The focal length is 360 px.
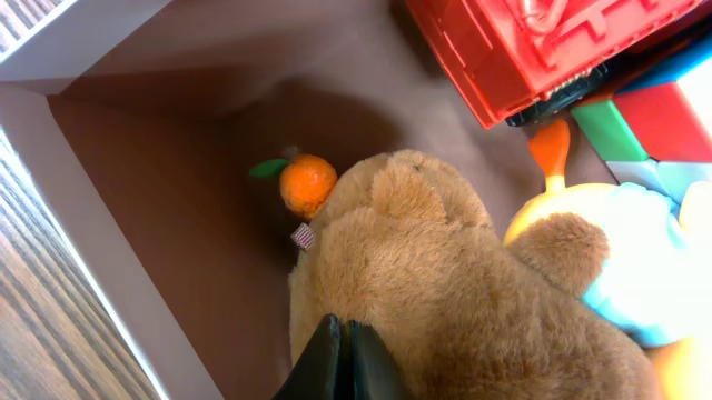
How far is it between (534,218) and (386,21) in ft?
0.303

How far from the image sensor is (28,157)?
0.066m

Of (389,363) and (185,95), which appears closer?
(389,363)

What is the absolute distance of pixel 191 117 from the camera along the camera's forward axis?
13.2 centimetres

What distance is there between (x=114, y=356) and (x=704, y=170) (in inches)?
9.26

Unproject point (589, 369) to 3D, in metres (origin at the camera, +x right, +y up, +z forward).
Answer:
(0.052, -0.038, 0.079)

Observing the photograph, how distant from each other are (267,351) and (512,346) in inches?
2.47

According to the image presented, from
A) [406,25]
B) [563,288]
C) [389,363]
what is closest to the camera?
[389,363]

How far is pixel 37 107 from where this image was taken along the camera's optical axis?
7.2cm

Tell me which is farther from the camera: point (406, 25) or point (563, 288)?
point (406, 25)

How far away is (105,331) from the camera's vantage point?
17.1cm

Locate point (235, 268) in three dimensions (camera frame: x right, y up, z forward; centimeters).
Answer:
(-3.6, -2.1, 11.0)

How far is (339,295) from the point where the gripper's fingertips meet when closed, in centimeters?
1.4

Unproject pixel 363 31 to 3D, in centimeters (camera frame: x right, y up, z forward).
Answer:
(0.4, 6.7, 14.3)

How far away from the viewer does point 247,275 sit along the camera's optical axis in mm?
114

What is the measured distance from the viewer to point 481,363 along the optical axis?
2.99 inches

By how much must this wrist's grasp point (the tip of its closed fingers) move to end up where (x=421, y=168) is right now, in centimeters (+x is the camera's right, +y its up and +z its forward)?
(1.9, 4.3, 0.4)

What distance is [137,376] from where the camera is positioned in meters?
0.172

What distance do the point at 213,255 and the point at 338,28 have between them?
94 millimetres

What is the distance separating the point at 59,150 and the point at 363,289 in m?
0.070

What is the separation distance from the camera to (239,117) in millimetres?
151

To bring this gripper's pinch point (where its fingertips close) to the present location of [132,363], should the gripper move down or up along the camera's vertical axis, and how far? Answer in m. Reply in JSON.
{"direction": "down", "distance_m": 0.044}

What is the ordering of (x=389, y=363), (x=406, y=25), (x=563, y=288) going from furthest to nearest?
(x=406, y=25) → (x=563, y=288) → (x=389, y=363)

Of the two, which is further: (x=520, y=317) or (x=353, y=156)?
(x=353, y=156)

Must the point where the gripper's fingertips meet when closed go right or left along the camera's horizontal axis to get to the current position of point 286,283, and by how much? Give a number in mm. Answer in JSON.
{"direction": "left", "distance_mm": 25}

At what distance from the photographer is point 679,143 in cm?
9.6

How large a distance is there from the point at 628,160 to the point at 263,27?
0.400 ft
